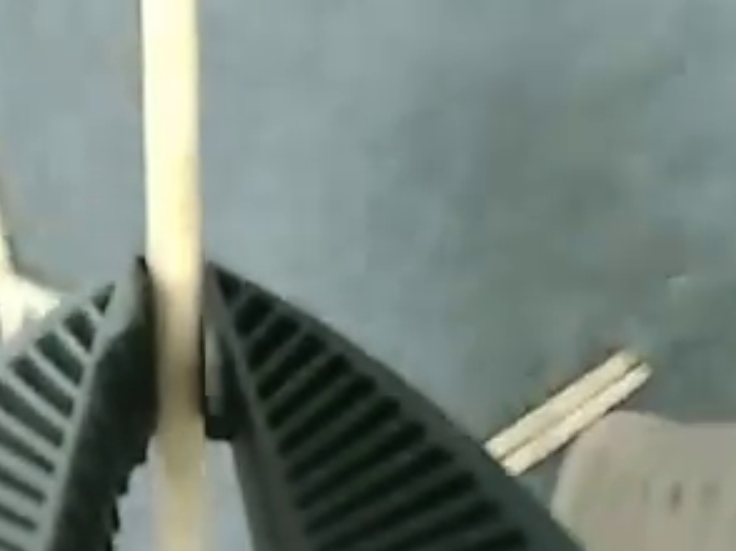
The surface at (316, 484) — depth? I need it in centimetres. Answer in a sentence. The distance between the lens and the surface at (316, 484) is 9.7 centimetres.
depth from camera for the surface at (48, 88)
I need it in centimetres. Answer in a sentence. Seen from the camera, the surface at (48, 88) lies at a depth of 32.6 centimetres.
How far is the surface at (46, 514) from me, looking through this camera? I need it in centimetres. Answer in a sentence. The distance from the camera to the surface at (46, 514) is 9.1 centimetres.
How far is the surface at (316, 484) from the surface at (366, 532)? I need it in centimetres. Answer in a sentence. The surface at (366, 532) lies at a distance from the surface at (316, 484) of about 0.7 centimetres.
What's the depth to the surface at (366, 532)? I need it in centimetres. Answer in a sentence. The camera sees the surface at (366, 532) at a depth of 9.2 centimetres.
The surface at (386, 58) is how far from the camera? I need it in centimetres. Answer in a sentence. Looking through the camera, the surface at (386, 58) is about 34.9 centimetres away.
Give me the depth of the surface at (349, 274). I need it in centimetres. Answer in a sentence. Relative to the camera, the surface at (349, 274) sits at a depth of 33.5 centimetres.
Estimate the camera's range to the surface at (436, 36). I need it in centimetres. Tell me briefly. The depth at the surface at (436, 36) is 35.3 centimetres.
